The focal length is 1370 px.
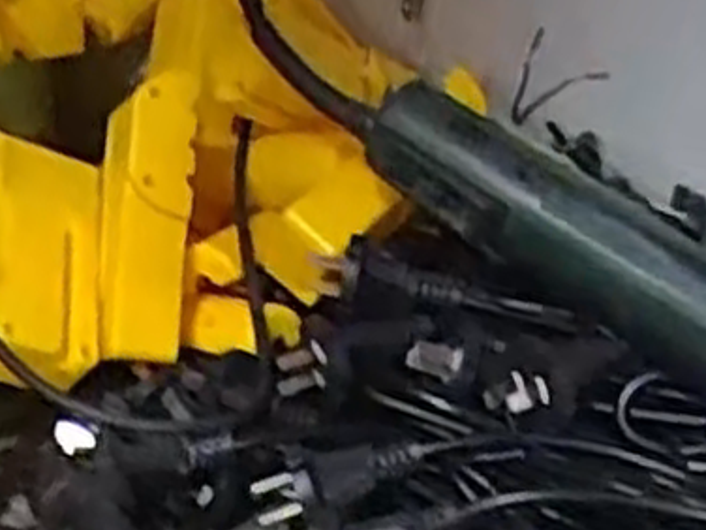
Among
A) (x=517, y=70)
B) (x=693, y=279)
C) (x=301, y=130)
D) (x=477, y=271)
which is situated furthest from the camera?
(x=517, y=70)

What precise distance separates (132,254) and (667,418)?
0.700ft

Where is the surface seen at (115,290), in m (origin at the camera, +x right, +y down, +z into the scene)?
(-0.093, 0.010, 0.541)

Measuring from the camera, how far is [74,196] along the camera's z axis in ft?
1.85

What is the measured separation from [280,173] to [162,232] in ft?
0.25

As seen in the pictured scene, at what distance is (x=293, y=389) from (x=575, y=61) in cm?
22.7

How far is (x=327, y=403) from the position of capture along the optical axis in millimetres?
501

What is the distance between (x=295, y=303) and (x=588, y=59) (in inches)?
7.25

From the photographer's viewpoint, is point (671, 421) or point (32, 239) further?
point (32, 239)

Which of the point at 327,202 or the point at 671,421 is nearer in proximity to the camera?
the point at 671,421

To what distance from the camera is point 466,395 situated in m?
0.49

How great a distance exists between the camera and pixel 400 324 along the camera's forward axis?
1.661ft

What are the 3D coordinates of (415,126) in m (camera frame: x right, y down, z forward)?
(0.023, -0.051, 0.505)

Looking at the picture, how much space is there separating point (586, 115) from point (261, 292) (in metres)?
0.19

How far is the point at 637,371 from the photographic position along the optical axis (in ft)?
1.62

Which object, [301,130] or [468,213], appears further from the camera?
[301,130]

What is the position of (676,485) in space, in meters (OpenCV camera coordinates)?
(0.111, 0.076, 0.468)

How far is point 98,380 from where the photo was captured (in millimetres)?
540

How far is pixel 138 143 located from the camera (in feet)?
1.73

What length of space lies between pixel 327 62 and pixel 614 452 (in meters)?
0.21

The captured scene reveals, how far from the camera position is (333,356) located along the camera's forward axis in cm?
49.6

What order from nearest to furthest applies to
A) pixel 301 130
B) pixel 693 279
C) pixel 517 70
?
pixel 693 279 → pixel 301 130 → pixel 517 70

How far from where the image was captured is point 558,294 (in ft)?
1.66
